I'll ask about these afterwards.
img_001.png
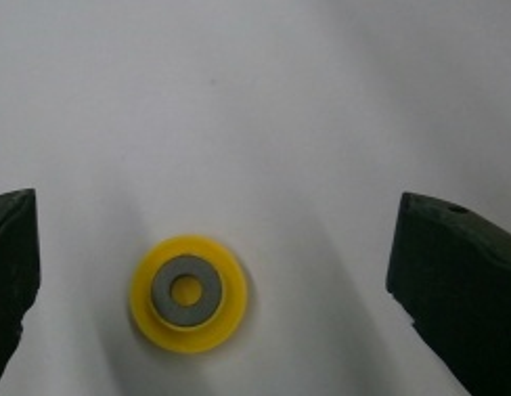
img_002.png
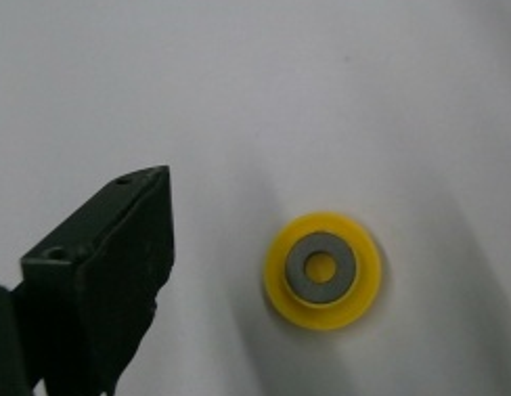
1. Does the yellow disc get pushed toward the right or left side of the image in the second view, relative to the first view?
right
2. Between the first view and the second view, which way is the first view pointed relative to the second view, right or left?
right
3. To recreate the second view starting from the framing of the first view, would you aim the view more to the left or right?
left
